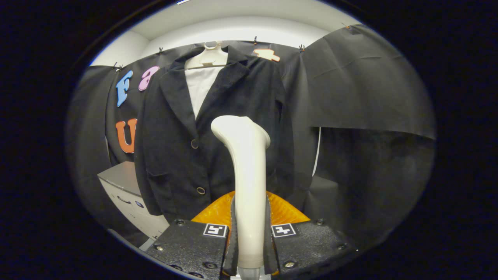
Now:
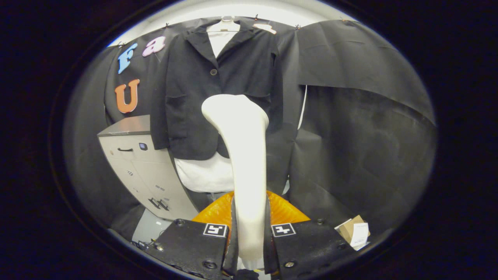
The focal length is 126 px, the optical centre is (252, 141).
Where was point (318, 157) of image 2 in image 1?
[334, 206]
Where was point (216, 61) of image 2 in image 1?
[194, 127]
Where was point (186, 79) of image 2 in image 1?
[162, 150]
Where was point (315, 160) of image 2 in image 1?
[331, 208]
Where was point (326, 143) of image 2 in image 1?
[343, 190]
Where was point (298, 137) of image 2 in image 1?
[312, 185]
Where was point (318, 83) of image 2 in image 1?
[333, 123]
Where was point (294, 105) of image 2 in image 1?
[307, 152]
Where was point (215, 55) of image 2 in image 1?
[195, 113]
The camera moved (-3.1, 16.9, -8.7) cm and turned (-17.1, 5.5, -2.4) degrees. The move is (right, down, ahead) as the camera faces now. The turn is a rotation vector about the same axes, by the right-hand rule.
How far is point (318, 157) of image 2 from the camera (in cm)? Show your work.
Match in image 1: (334, 206)
Lens distortion: too large to triangulate
Depth by eye ≈ 80.7 cm
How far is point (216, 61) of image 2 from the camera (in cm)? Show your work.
Match in image 1: (194, 127)
Lens distortion: too large to triangulate
Depth by eye ≈ 29.9 cm
